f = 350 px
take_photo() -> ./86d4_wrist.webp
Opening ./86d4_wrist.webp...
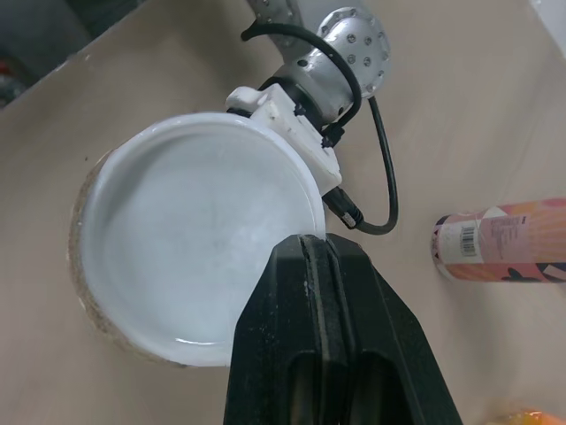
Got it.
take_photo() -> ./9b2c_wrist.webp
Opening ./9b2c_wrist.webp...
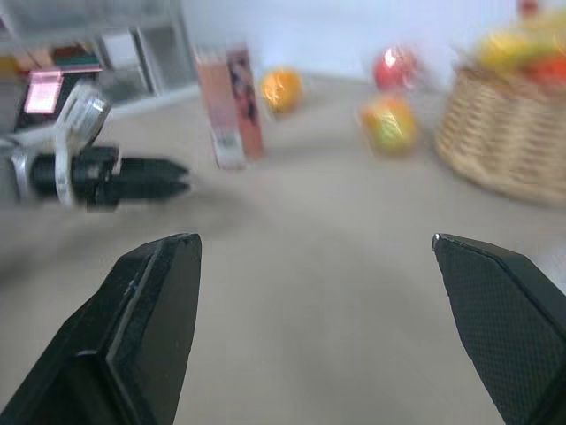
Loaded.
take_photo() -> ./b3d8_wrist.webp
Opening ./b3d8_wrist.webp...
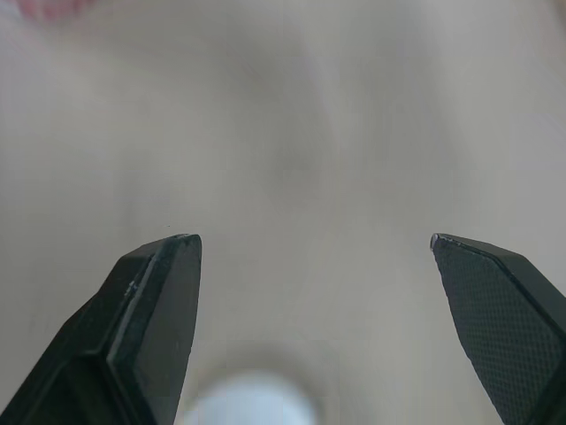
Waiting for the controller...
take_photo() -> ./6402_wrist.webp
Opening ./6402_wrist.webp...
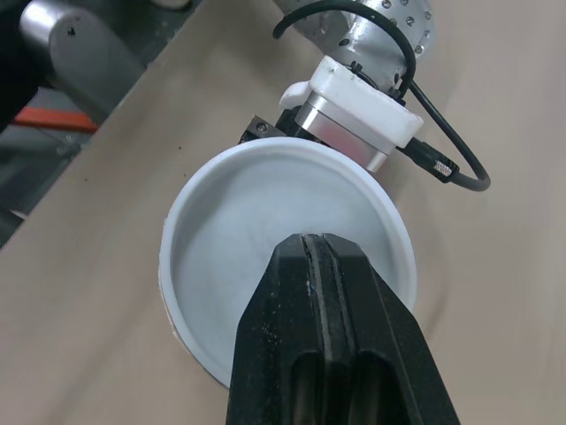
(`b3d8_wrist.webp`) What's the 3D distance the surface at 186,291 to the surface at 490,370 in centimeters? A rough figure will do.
7 cm.
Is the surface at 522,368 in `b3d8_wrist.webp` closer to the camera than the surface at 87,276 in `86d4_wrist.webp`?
Yes.
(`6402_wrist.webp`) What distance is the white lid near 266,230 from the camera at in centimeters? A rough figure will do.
10 cm.
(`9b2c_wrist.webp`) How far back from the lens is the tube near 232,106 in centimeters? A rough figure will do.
41 cm.
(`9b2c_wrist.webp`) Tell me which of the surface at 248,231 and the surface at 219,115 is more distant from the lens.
The surface at 219,115.
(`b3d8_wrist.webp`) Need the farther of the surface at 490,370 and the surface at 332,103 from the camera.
The surface at 332,103.
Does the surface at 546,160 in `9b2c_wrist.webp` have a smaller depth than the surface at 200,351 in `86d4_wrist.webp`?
No.
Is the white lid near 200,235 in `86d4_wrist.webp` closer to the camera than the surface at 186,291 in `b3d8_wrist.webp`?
No.
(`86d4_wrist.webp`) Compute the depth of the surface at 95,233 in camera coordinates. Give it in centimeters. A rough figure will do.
9 cm.
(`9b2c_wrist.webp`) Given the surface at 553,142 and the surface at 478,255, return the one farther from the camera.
The surface at 553,142.
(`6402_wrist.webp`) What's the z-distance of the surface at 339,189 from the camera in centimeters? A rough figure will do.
10 cm.
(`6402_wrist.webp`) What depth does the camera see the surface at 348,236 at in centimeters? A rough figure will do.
10 cm.
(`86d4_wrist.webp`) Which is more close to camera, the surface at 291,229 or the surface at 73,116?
The surface at 291,229.
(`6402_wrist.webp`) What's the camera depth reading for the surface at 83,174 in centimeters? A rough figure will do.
22 cm.
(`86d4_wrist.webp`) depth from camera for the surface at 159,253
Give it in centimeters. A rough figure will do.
10 cm.
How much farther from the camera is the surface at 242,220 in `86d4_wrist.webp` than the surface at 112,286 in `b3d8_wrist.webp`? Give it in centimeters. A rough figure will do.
4 cm.
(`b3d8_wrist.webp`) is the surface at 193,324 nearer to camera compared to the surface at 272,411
Yes.
